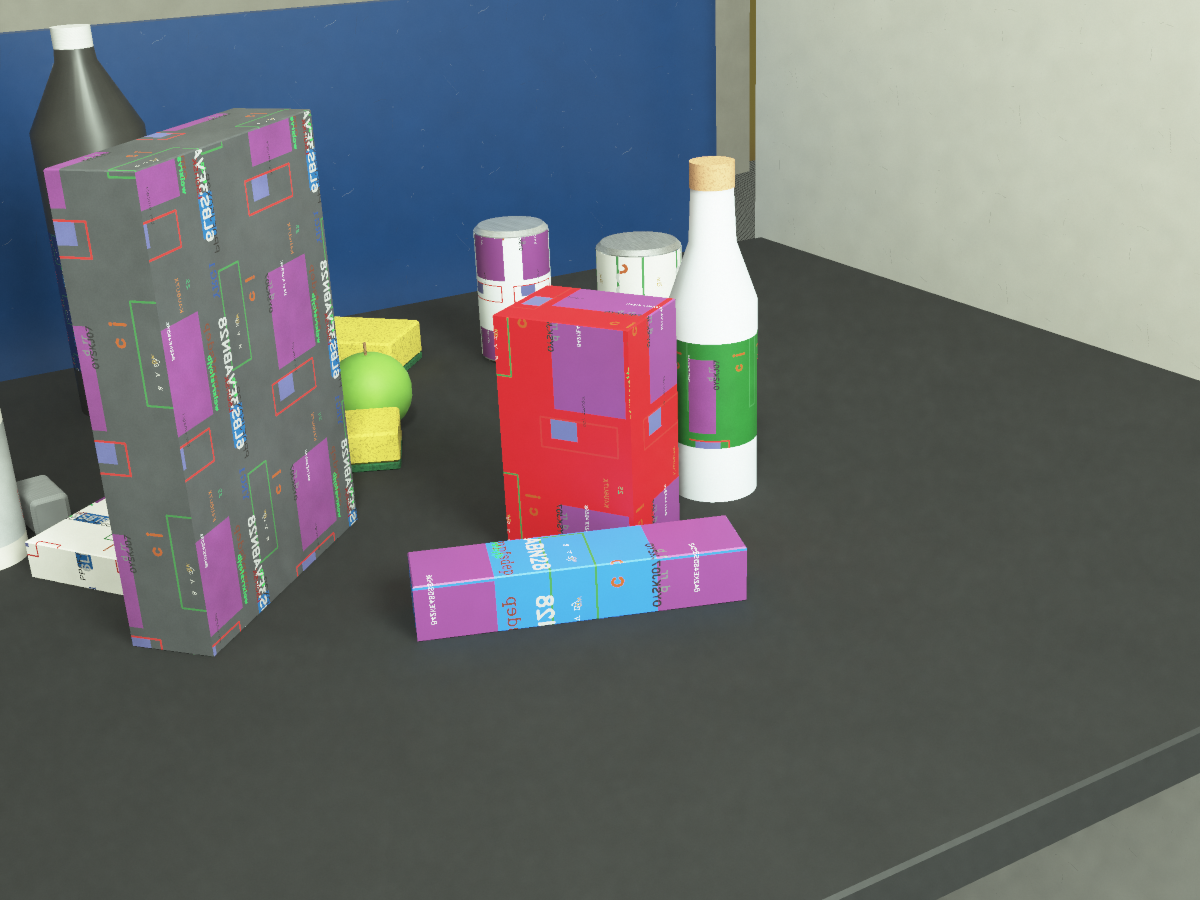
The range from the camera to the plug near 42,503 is 96 cm.
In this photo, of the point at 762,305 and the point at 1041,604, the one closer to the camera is the point at 1041,604.
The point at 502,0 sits 154 cm from the camera.
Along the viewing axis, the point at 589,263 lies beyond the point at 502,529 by 74 cm.
